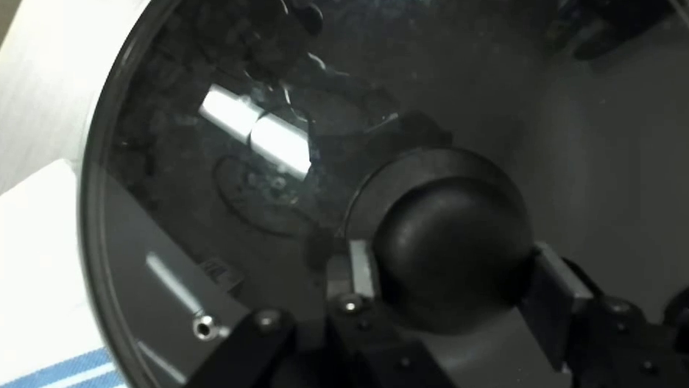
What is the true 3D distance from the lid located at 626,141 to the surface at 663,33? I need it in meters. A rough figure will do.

0.04 m

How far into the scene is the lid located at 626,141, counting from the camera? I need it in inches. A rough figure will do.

8 in

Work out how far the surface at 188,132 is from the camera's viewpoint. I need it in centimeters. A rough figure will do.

20 cm

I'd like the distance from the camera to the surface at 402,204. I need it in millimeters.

154 mm

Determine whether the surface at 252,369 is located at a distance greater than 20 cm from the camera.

nope

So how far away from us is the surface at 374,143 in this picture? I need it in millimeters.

200 mm

